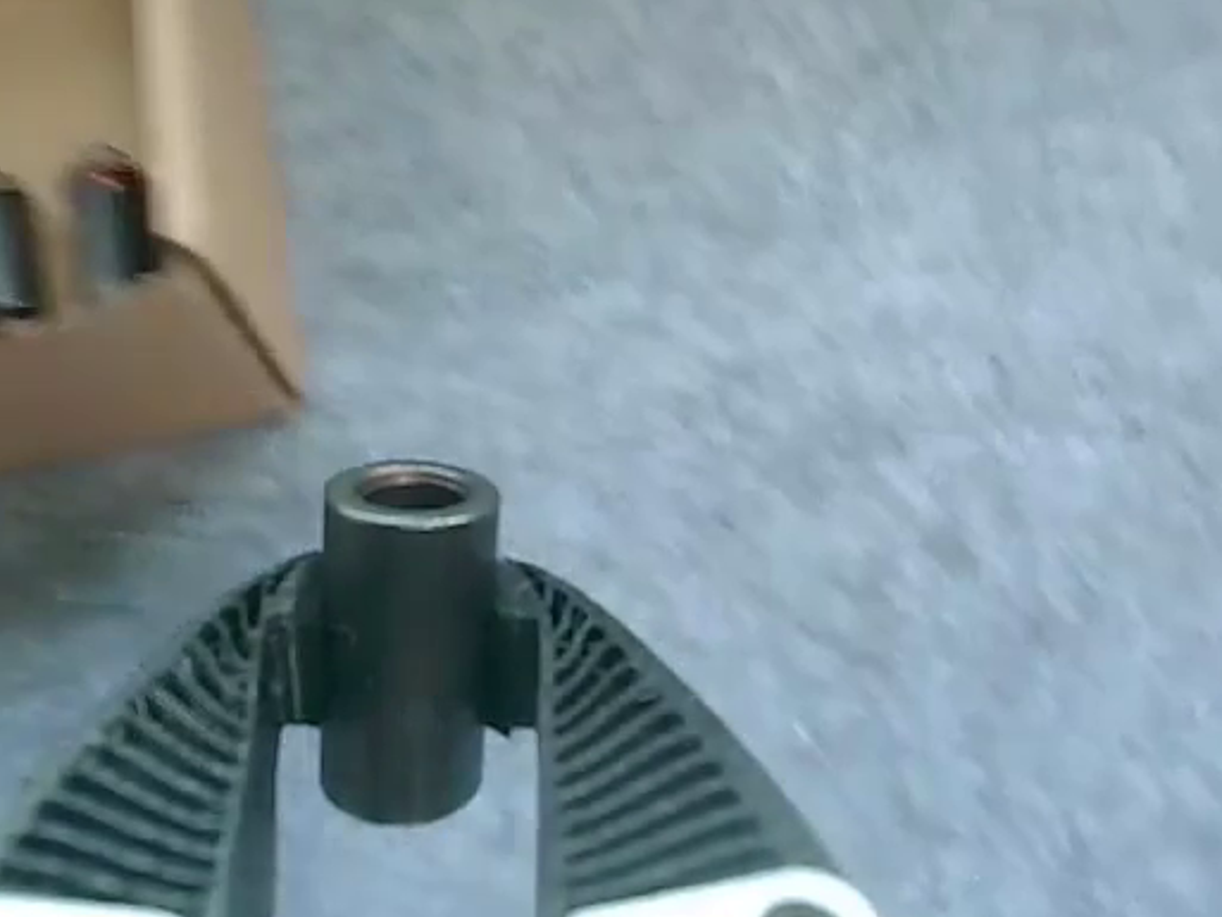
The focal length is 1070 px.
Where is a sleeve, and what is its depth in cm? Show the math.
Pixel: (408, 713)
Edge pixels: (409, 823), (414, 461)
Apparent span = √((414 − 409)² + (823 − 461)²) = 362 px
Actual span ≈ 4.0 cm
Depth = focal length × actual span ÷ apparent span = 1070 × 4.0 ÷ 362 = 11.8 cm
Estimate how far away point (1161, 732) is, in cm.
19.2
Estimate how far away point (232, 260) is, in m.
0.203
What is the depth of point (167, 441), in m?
0.239
